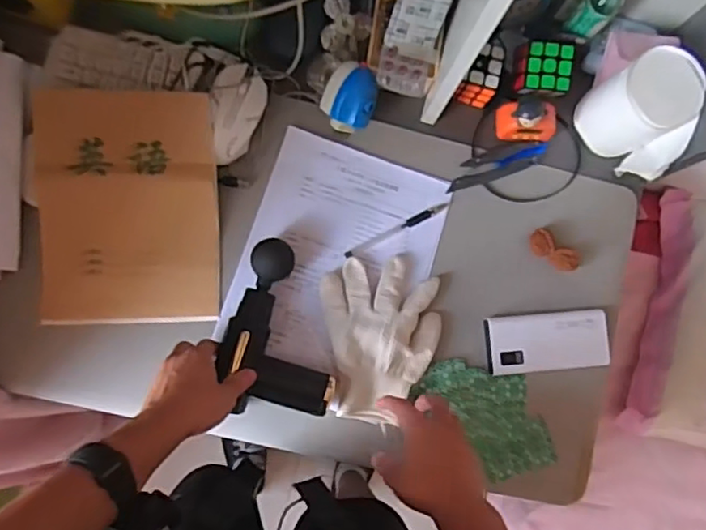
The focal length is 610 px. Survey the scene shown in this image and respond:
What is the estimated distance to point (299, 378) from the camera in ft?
2.117

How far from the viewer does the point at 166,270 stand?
0.687 meters

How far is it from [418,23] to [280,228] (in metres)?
0.267

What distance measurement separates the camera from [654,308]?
2.866ft

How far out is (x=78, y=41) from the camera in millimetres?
674

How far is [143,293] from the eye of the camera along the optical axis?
0.686 meters

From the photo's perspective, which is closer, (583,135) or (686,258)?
(583,135)

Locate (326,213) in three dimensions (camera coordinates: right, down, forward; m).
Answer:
(-0.028, -0.059, 0.698)

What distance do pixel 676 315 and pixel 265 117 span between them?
0.631 metres

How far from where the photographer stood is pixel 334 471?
121.4 cm

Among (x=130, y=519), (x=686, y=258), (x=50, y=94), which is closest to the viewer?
(x=130, y=519)

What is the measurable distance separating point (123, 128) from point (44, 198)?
0.359 feet

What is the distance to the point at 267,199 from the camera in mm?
696

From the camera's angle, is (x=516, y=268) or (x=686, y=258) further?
(x=686, y=258)

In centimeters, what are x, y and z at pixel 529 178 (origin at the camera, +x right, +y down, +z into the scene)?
(20.9, -10.2, 71.4)

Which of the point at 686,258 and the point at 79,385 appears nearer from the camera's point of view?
the point at 79,385

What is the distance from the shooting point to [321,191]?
27.56 inches

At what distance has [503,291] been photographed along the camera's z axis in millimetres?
710

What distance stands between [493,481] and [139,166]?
1.706 ft

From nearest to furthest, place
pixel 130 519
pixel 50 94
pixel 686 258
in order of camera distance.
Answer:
1. pixel 130 519
2. pixel 50 94
3. pixel 686 258

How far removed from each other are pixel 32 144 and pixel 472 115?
48.3 cm

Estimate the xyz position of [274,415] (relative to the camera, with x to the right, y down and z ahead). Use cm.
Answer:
(-8.5, 16.5, 67.8)

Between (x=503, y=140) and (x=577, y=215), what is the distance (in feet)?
0.411
